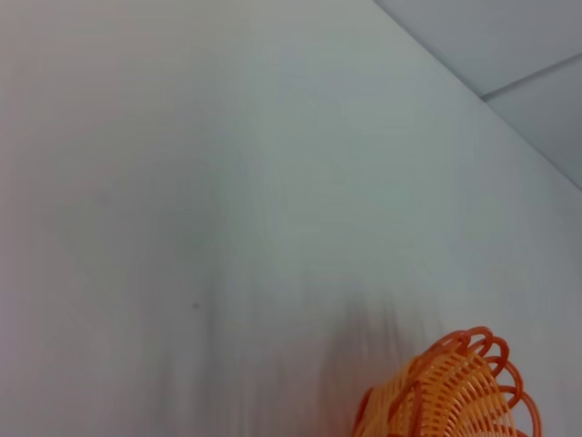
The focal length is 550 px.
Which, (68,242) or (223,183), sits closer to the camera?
(68,242)

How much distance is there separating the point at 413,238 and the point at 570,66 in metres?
0.262

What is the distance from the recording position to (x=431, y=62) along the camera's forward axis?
453 millimetres

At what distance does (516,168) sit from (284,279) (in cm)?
38.7

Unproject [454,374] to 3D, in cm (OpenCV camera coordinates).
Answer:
(7.8, 7.1, 25.9)

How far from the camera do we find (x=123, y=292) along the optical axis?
176mm

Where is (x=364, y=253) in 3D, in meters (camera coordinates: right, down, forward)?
(0.042, 0.017, 0.290)

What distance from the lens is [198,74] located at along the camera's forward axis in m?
0.235

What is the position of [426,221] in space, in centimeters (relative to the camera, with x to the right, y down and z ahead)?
(9.2, 0.0, 35.9)

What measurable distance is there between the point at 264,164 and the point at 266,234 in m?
0.034

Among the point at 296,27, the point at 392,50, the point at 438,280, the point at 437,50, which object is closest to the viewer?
the point at 296,27

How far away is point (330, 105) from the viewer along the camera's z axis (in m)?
0.310

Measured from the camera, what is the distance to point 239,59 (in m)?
0.259

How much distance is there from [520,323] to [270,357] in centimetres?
28.3

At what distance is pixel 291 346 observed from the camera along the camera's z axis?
0.227m

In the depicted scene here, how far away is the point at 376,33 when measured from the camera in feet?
1.271

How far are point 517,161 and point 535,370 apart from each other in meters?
0.223

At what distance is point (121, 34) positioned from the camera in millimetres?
209

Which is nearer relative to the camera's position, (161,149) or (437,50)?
(161,149)

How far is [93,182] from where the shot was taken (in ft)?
0.591

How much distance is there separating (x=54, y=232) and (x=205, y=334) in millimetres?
62

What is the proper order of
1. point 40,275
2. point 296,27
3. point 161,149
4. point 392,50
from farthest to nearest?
point 392,50 → point 296,27 → point 161,149 → point 40,275

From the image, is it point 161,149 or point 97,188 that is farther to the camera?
point 161,149
